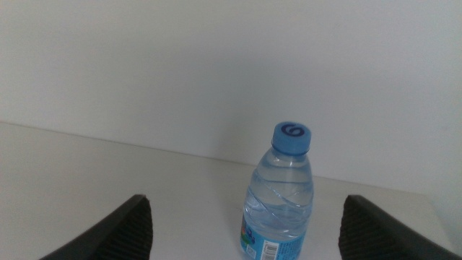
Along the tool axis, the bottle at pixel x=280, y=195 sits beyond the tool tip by 0.167m.
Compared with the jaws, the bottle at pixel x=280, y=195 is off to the right.
